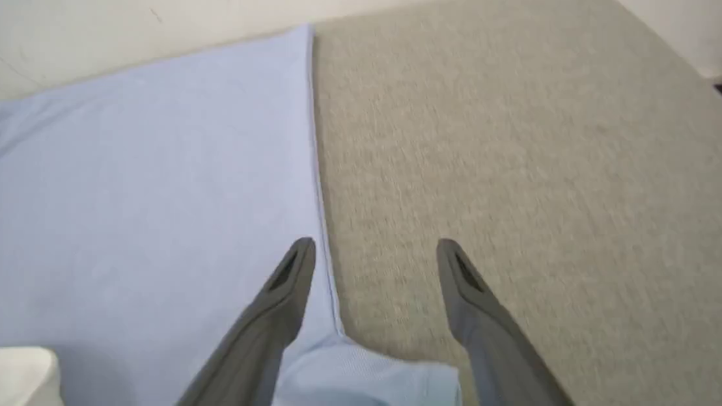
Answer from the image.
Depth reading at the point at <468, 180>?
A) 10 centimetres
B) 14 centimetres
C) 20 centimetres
C) 20 centimetres
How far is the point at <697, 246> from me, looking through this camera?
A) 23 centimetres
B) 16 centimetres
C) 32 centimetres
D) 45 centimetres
B) 16 centimetres
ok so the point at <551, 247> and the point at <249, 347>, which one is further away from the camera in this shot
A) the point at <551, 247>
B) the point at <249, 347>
A) the point at <551, 247>
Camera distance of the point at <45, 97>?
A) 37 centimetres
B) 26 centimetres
A) 37 centimetres
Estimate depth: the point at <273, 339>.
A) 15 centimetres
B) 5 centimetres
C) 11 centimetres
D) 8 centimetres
D) 8 centimetres
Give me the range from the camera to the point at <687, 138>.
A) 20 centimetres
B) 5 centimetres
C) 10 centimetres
A) 20 centimetres
